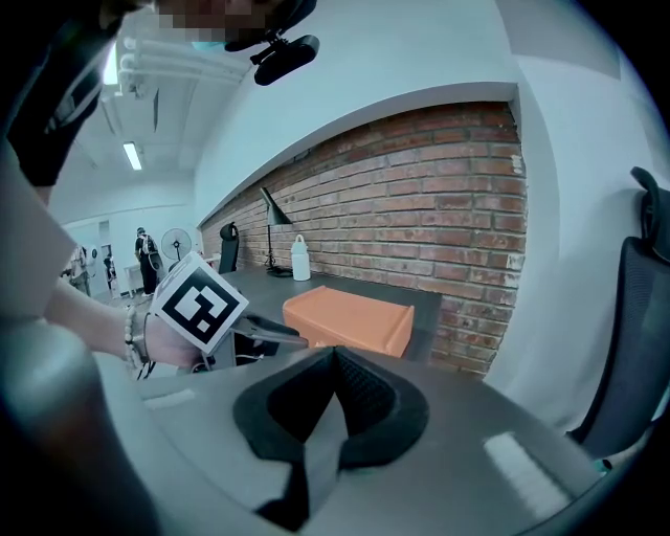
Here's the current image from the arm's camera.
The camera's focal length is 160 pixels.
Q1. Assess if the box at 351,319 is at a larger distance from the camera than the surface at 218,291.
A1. Yep.

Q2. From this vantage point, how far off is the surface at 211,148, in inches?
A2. About 66.8 inches.

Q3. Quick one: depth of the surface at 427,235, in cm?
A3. About 52.1 centimeters.

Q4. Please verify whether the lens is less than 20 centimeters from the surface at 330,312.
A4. Nope.

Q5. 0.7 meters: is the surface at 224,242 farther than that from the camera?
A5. Yep.

